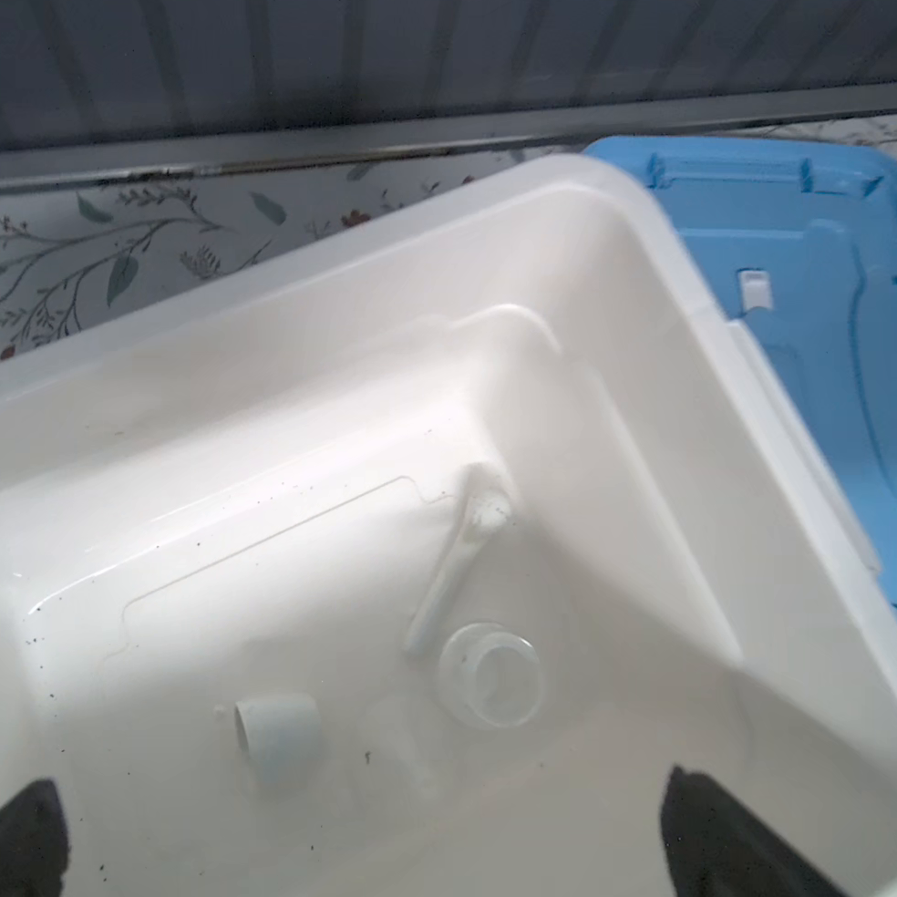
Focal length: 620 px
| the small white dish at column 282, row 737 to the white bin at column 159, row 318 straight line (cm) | 22.0 |
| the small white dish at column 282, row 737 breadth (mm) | 41 |
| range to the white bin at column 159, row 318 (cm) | 18.7 |
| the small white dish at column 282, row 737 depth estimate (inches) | 12.6 |
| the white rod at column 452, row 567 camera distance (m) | 0.340 |
